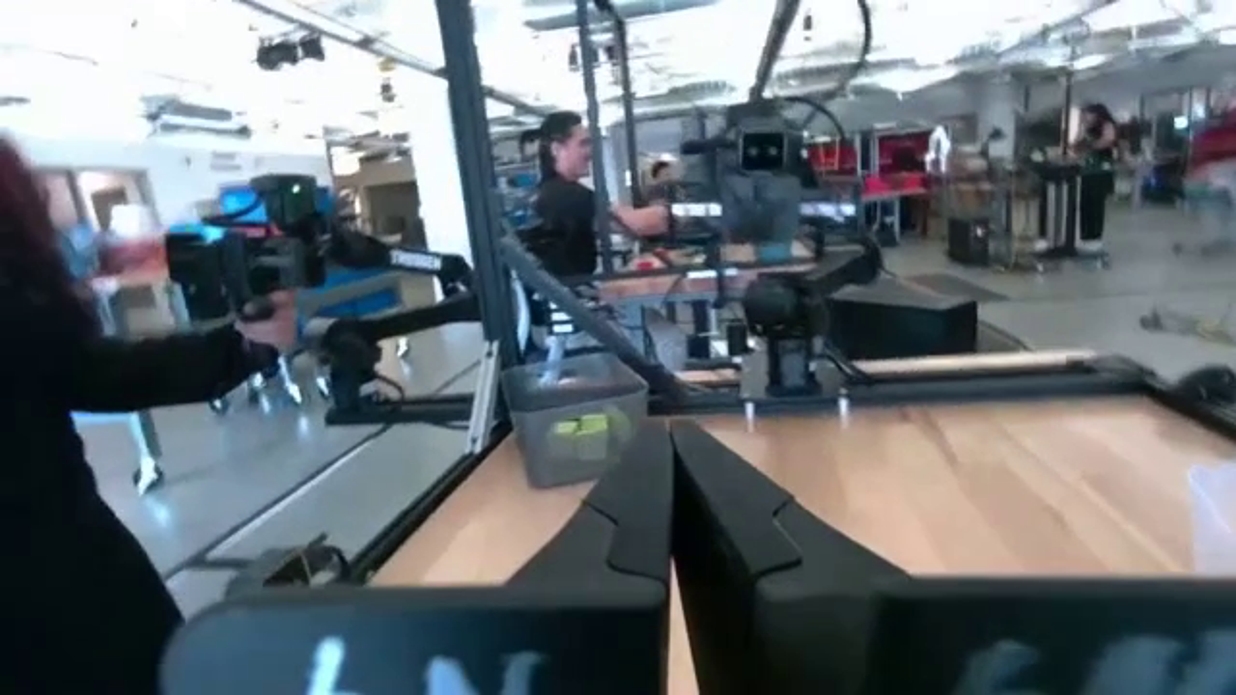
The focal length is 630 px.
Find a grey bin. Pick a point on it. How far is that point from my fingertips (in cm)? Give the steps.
Where the fingertips would meet: pixel (675, 455), depth ≈ 10.9 cm
Grey bin: pixel (593, 414), depth ≈ 61.2 cm
Forward = object depth - fingertip depth = 61.2 - 10.9 = 50.3 cm
Right of the fingertips ≈ -3.1 cm
Down from the fingertips ≈ 4.5 cm
Distance = √(forward² + right² + down²) = √(50.3² + (-3.1)² + 4.5²) = 50.6 cm
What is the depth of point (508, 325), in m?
0.835
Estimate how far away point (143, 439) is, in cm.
325.6
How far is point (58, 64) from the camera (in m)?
4.040
